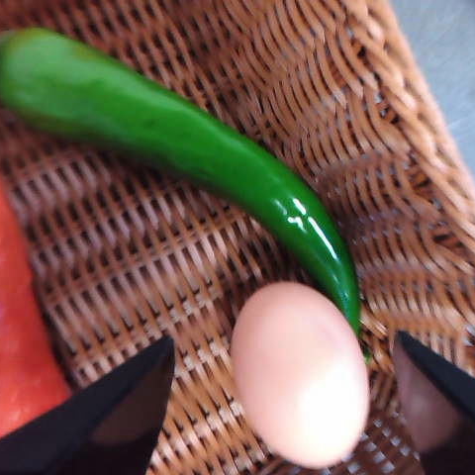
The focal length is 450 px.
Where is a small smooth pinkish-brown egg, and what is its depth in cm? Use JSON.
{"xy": [301, 372], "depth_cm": 14.0}
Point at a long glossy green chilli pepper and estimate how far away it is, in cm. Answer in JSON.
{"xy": [179, 147], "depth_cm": 14.2}
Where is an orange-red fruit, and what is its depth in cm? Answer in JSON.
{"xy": [1, 316], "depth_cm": 13.4}
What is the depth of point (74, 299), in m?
0.162
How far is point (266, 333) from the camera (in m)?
0.145
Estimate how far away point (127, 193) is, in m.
0.167
